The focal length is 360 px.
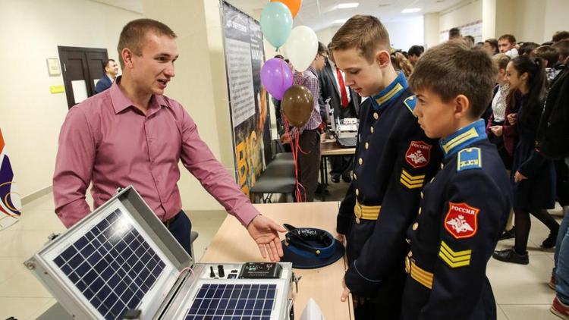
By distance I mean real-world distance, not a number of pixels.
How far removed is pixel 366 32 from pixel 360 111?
0.40 metres

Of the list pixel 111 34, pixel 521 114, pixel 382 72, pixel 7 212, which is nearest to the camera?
pixel 382 72

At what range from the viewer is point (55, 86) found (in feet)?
17.7

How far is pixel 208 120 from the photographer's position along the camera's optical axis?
10.8ft

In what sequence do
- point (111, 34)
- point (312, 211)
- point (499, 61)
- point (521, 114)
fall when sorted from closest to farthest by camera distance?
1. point (312, 211)
2. point (521, 114)
3. point (499, 61)
4. point (111, 34)

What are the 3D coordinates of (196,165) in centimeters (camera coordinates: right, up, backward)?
(-39, -3, -158)

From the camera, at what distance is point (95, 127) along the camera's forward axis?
51.9 inches

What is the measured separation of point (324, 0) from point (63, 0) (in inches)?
207

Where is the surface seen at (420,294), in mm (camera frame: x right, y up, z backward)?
(382, -378, -1000)

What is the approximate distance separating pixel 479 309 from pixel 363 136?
2.21 ft

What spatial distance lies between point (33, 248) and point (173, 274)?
10.4 ft

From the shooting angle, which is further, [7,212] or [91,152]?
[7,212]

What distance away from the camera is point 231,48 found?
2830mm

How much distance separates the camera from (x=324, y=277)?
3.95 feet

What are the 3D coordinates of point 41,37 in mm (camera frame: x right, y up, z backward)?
(-3530, 1779, -5172)

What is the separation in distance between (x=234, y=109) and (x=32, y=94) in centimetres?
366

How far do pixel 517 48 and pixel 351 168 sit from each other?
3140 millimetres

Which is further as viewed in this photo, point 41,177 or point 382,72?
point 41,177

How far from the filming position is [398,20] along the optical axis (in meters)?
15.9

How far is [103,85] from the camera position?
4734 mm

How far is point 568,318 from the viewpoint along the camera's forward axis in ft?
6.45

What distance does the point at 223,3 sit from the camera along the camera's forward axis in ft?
8.66

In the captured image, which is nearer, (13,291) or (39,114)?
(13,291)
